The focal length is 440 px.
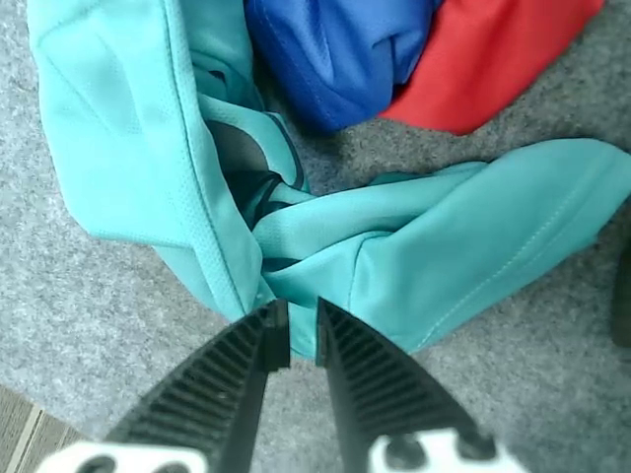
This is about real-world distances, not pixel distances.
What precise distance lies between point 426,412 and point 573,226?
110 millimetres

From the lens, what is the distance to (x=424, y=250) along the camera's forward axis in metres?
0.163

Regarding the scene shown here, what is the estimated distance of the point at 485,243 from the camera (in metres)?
0.162

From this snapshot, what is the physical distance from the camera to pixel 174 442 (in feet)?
0.258

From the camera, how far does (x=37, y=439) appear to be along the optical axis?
108.8 centimetres

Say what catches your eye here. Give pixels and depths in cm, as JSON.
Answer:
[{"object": "blue shirt", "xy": [335, 49], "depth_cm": 14.7}, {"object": "crumpled teal shirt", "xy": [473, 236], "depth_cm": 16.1}]

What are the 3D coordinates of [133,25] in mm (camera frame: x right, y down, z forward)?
(-54, -63, 133)

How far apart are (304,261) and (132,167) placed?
0.235 feet

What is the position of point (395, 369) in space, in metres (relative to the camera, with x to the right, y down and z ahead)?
(0.018, 0.029, 0.099)

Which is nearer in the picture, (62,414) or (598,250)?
(598,250)

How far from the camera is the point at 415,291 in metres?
0.168

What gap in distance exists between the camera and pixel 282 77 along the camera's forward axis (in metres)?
0.182

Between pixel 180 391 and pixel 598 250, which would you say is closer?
pixel 180 391

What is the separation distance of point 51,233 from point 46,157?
3.9cm

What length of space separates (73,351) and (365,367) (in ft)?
0.654

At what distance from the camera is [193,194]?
13.9 centimetres

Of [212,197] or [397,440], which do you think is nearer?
[397,440]

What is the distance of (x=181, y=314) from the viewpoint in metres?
0.227
